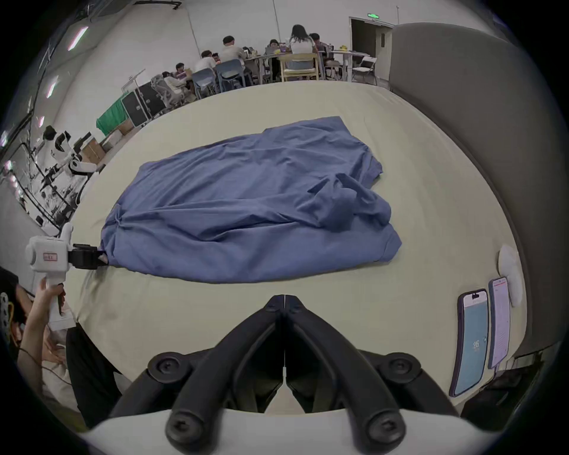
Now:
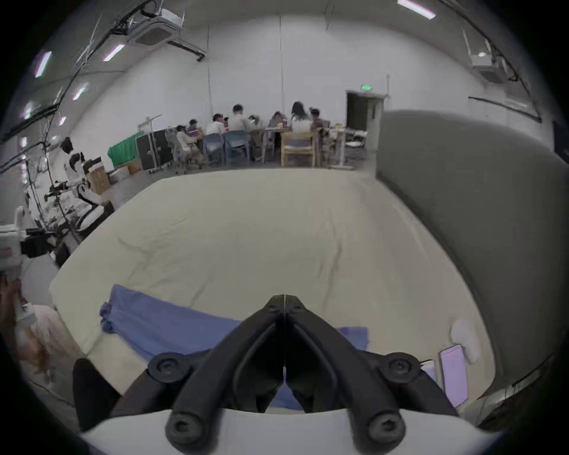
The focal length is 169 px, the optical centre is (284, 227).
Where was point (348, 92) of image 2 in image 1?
[353, 19]
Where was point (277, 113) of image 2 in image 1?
[273, 41]
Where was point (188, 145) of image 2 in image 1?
[177, 88]
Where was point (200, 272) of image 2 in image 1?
[183, 180]
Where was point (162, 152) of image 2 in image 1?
[152, 104]
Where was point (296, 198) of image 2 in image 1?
[300, 99]
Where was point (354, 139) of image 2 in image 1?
[362, 65]
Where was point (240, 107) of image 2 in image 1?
[230, 39]
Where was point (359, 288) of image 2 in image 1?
[392, 180]
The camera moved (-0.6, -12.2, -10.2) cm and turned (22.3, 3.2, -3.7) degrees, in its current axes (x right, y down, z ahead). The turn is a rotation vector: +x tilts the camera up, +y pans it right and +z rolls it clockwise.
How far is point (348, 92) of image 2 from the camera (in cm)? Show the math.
Match in image 1: (353, 19)
Lens distortion: too large to triangulate
Depth ≈ 423.3 cm
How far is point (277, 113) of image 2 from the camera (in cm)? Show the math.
Match in image 1: (273, 41)
Lens distortion: too large to triangulate
Depth ≈ 395.7 cm
